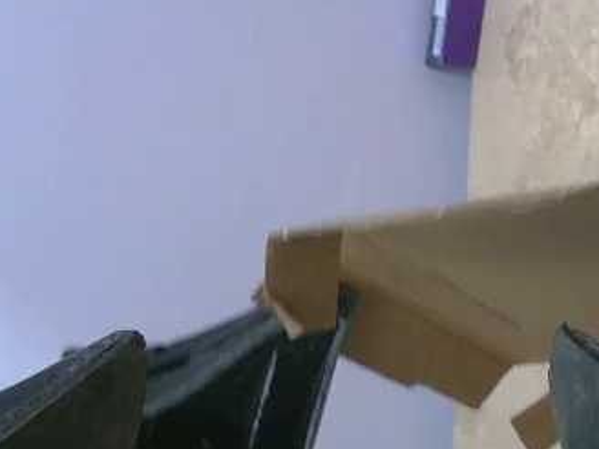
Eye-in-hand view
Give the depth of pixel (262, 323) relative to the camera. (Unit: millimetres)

273

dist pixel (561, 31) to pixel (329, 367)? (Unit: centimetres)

43.6

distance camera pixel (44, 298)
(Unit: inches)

27.6

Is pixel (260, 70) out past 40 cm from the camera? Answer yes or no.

yes

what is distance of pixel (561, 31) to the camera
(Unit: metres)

0.595

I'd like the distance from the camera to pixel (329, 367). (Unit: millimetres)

280

